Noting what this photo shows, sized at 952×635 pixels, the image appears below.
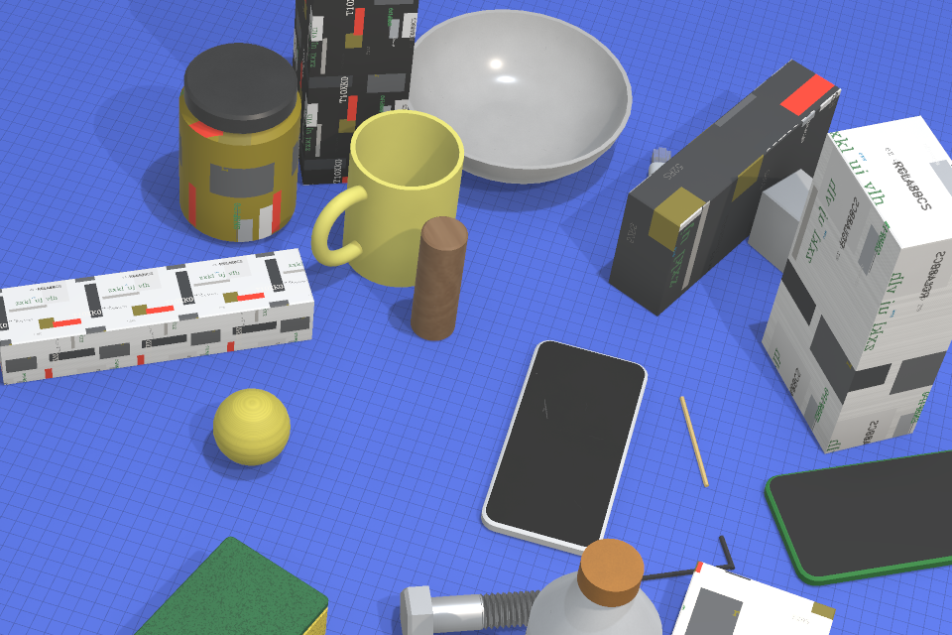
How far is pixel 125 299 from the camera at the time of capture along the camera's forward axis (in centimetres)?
124.8

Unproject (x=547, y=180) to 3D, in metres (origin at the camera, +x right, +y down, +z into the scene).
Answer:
(0.046, -0.089, 1.363)

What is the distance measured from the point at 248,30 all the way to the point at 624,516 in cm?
46.6

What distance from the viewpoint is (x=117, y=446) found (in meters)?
1.222

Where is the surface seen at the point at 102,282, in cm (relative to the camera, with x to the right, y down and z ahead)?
(-22.2, -2.1, 125.5)

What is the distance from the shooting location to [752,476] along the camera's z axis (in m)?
1.256

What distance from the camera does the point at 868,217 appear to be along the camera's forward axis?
3.818 ft

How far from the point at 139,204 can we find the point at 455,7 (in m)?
0.295

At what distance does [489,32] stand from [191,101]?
10.37 inches

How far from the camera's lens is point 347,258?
1.307 meters

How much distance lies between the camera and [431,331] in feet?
4.238

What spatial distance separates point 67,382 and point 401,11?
298 mm

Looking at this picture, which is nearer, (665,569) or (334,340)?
(665,569)

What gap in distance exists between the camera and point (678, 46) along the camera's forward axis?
150.4 cm

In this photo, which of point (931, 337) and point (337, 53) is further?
point (337, 53)

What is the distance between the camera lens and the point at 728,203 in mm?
1316

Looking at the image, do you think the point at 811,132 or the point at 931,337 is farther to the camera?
the point at 811,132
